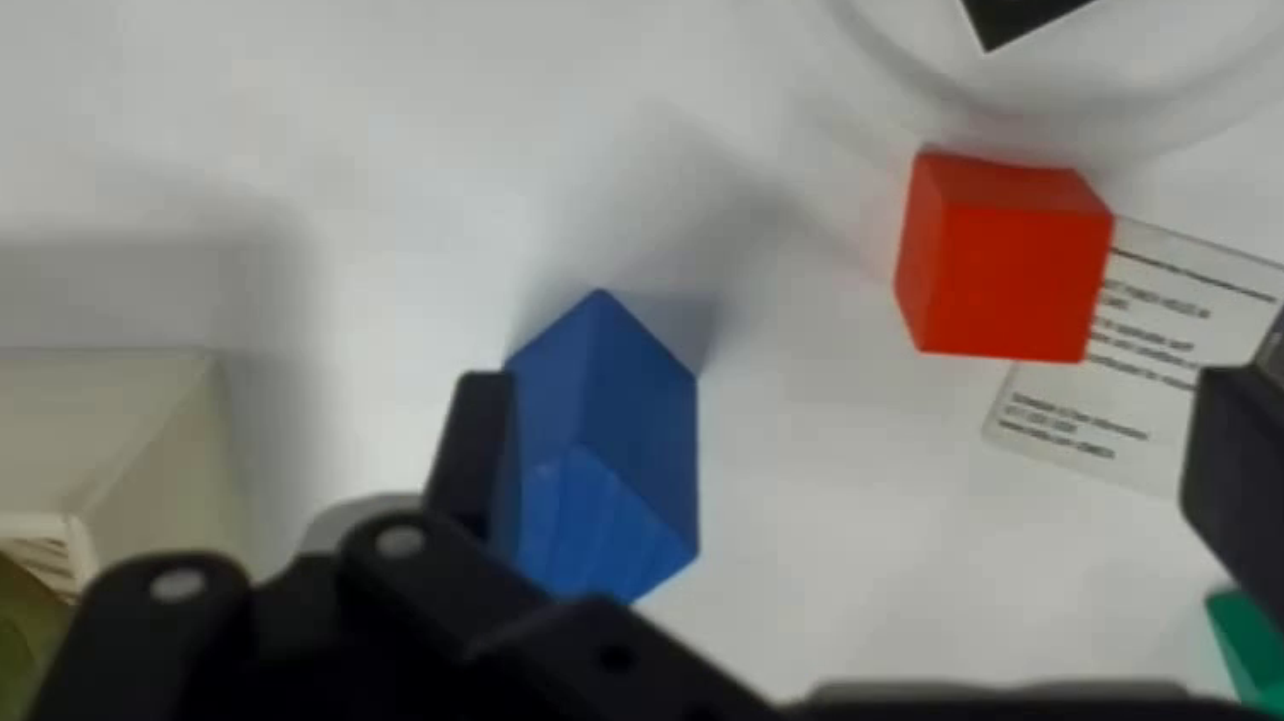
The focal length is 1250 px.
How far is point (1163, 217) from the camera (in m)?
0.239
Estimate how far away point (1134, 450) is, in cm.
25.9
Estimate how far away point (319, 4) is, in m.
0.233
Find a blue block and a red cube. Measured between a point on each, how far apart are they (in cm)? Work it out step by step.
Blue block: pixel (604, 444), depth: about 20.8 cm
Red cube: pixel (1003, 265), depth: about 21.3 cm
Gap in the image plane: about 7.4 cm
Depth gap = 21.3 - 20.8 = 0.5 cm
Distance = sqrt(gap in the image plane^2 + depth gap^2) = sqrt(7.4^2 + 0.5^2) = 7.4 cm
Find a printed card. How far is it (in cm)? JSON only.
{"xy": [1133, 348], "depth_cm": 25.0}
